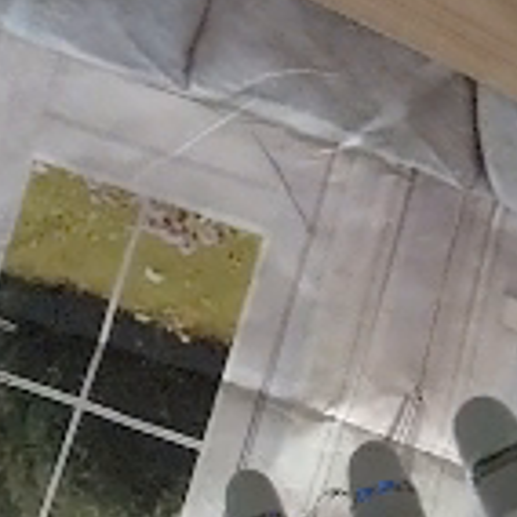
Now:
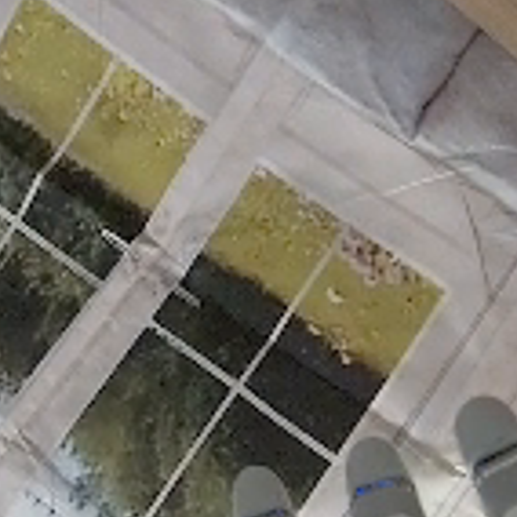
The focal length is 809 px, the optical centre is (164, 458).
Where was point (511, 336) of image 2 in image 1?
[340, 263]
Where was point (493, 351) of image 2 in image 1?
[327, 283]
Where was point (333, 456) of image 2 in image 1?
[200, 444]
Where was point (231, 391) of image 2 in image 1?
[75, 409]
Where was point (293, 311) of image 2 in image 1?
[116, 304]
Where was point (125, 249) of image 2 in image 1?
out of view
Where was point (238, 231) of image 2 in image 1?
[35, 236]
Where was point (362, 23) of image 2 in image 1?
out of view
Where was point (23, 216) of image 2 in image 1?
out of view
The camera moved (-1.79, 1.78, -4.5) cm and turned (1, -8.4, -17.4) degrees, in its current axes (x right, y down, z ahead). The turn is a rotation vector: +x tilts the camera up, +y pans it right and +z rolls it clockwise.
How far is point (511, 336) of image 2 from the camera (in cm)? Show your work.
Same point in image 1: (340, 263)
Lens distortion: small, but non-square pixels can throw off triangulation
Estimated depth ≈ 51.2 cm
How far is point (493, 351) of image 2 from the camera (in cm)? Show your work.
Same point in image 1: (327, 283)
Lens distortion: small, but non-square pixels can throw off triangulation
Estimated depth ≈ 51.1 cm
